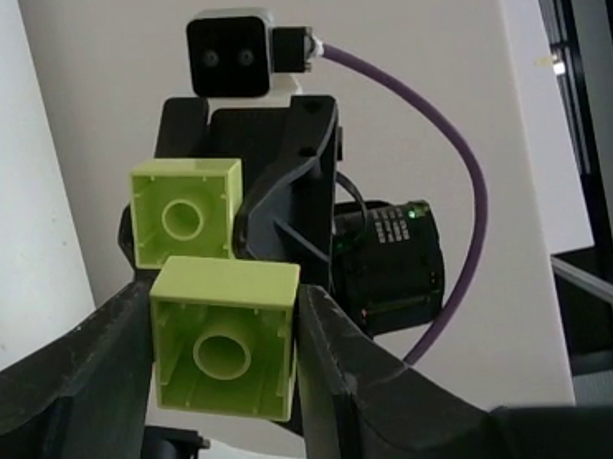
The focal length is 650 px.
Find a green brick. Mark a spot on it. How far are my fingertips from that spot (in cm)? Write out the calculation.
Where the fingertips would meet: at (234, 297), depth: about 14.9 cm
Green brick: at (225, 357), depth: about 13.9 cm
Forward = object depth - fingertip depth = 13.9 - 14.9 = -1.0 cm
Right of the fingertips: about -0.1 cm
Down from the fingertips: about 1.2 cm
Distance = sqrt(forward^2 + right^2 + down^2) = sqrt((-1.0)^2 + (-0.1)^2 + 1.2^2) = 1.6 cm
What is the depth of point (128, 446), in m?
0.113
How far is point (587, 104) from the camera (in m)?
3.882
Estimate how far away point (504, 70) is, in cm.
73.7
